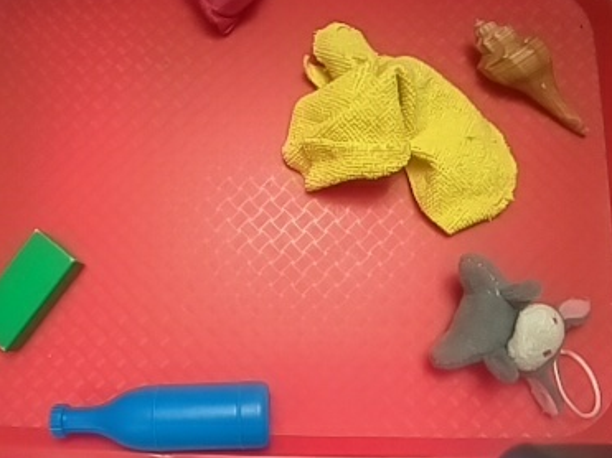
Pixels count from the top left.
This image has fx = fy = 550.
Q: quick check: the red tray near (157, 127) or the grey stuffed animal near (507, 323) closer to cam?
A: the grey stuffed animal
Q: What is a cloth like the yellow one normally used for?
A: It is normally used for wiping and cleaning surfaces.
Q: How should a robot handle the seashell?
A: It should grip the shell gently and avoid dropping it, since the shell could chip or crack.
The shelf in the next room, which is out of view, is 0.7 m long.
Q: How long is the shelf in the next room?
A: 0.7 m
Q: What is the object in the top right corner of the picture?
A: It is a brown, spiral seashell.
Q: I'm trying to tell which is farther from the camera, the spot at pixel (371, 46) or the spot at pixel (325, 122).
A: the spot at pixel (371, 46)
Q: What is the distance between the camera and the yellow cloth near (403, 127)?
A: 28.3cm
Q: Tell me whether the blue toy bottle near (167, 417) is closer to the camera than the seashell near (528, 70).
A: yes
